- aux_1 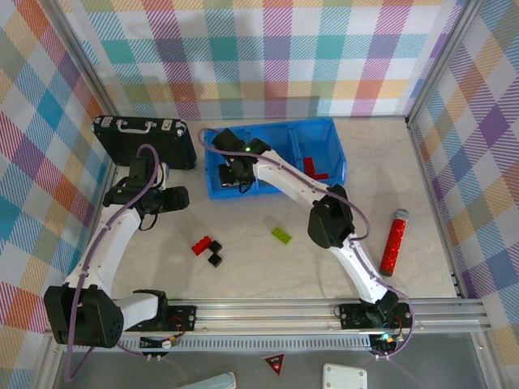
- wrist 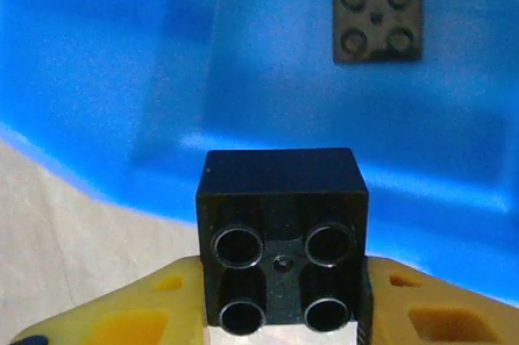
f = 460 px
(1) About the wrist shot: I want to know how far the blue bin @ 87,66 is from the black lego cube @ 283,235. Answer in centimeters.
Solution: 7.3 centimeters
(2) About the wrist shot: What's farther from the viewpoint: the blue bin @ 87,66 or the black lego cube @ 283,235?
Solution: the blue bin
